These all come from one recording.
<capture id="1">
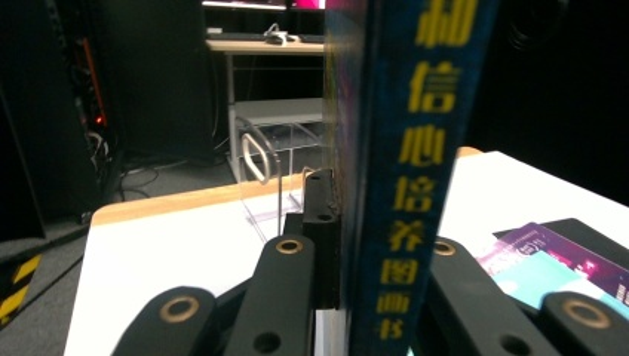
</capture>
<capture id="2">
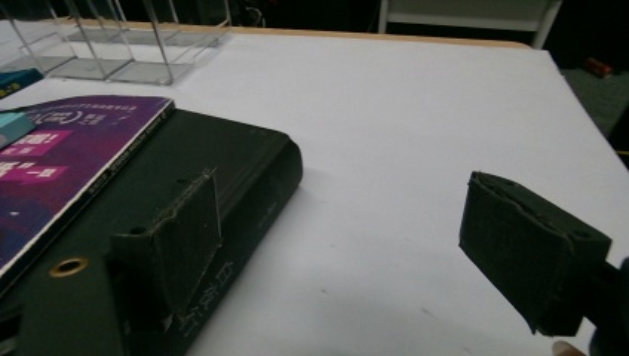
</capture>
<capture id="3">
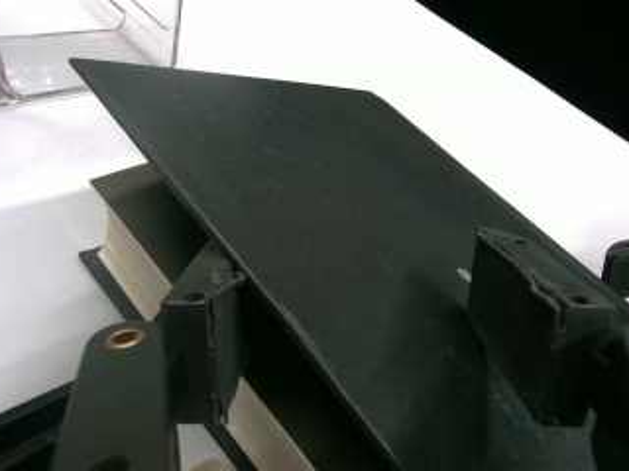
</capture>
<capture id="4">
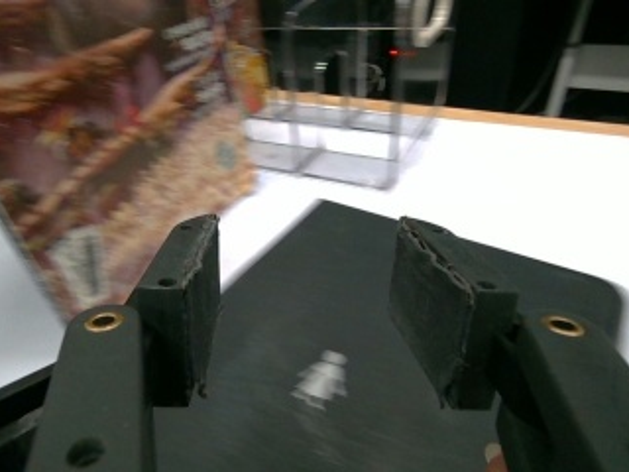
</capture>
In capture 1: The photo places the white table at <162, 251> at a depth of 42.8 cm.
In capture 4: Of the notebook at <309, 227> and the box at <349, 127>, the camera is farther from the box.
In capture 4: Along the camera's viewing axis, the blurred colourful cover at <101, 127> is 20.8 cm out.
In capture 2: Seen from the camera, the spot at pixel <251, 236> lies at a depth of 15.5 cm.
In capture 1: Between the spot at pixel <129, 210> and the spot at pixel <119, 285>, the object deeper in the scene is the spot at pixel <129, 210>.
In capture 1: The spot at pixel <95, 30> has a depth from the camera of 163.1 cm.
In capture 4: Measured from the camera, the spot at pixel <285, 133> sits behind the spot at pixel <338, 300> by 23.8 cm.
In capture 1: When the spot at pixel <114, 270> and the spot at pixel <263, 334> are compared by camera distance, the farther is the spot at pixel <114, 270>.
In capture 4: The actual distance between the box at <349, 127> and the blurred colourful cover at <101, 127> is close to 26.6 cm.
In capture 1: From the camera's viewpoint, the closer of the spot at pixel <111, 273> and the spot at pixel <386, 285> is the spot at pixel <386, 285>.
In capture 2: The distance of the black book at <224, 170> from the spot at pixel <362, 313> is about 9.5 cm.
